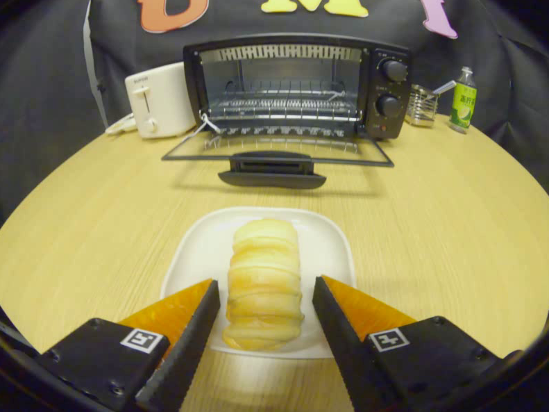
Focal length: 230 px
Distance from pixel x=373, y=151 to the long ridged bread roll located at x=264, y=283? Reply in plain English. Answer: From the long ridged bread roll located at x=264, y=283 to pixel x=373, y=151 it is 280 millimetres.
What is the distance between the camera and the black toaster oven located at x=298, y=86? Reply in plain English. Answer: The black toaster oven located at x=298, y=86 has a depth from the camera of 438 millimetres.
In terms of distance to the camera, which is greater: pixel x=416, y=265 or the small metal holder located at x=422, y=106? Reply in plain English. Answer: Checking pixel x=416, y=265 against the small metal holder located at x=422, y=106, the farther from the camera turns out to be the small metal holder located at x=422, y=106.
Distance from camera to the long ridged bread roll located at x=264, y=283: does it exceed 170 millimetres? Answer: No
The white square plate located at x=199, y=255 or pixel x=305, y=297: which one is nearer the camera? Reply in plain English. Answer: Comparing the white square plate located at x=199, y=255 and pixel x=305, y=297, the smaller distance from the camera belongs to pixel x=305, y=297.
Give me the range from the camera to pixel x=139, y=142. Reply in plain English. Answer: Relative to the camera, pixel x=139, y=142 sits at a depth of 392 millimetres.
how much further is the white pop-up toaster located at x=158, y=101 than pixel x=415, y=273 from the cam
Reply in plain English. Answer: The distance from the camera to the white pop-up toaster located at x=158, y=101 exceeds that to pixel x=415, y=273 by 159 millimetres.
